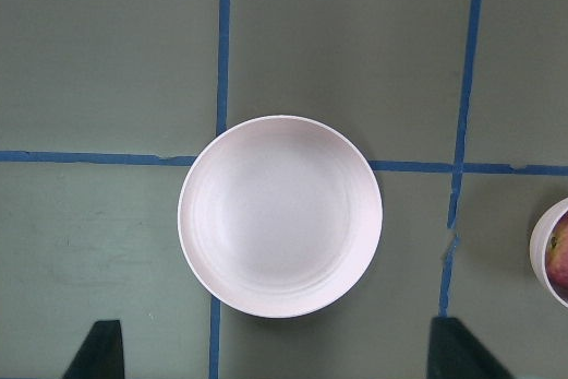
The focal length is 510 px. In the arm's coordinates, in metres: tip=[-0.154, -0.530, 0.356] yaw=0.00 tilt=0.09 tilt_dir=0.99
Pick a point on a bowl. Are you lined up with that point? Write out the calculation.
Bowl: pixel (280, 199)
Where the gripper would land: (241, 200)
Gap right in the picture ≈ 0.040 m
Gap up in the picture ≈ 0.000 m
Picture right, in the arm's axes = (cos(yaw), sin(yaw)) = (cos(0.00), sin(0.00)) = (1.000, 0.000)
Picture up, in the arm's axes = (-sin(yaw), cos(yaw)) = (0.000, 1.000)
Move = gap right × picture right + gap up × picture up = 0.040 × (1.000, 0.000) + 0.000 × (0.000, 1.000) = (0.040, 0.000) m
Goal = tip + move = (-0.154, -0.530) + (0.040, 0.000) = (-0.114, -0.530) m
Length of the move = √(0.040² + 0.000²) = 0.040 m
Lined up (within 0.02 m)? 0.040 ≥ 0.02, so no
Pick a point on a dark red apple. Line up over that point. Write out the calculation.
Dark red apple: pixel (562, 248)
Where the gripper would land: (241, 200)
Gap right in the picture ≈ 0.307 m
Gap up in the picture ≈ -0.049 m
Picture right, in the arm's axes = (cos(yaw), sin(yaw)) = (cos(0.00), sin(0.00)) = (1.000, 0.000)
Picture up, in the arm's axes = (-sin(yaw), cos(yaw)) = (0.000, 1.000)
Move = gap right × picture right + gap up × picture up = 0.307 × (1.000, 0.000) + (-0.049) × (0.000, 1.000) = (0.307, -0.049) m
Goal = tip + move = (-0.154, -0.530) + (0.307, -0.049) = (0.153, -0.579) m
Length of the move = √(0.307² + (-0.049)²) = 0.311 m
Lined up before moving (within 0.02 m)? 0.311 ≥ 0.02, so no
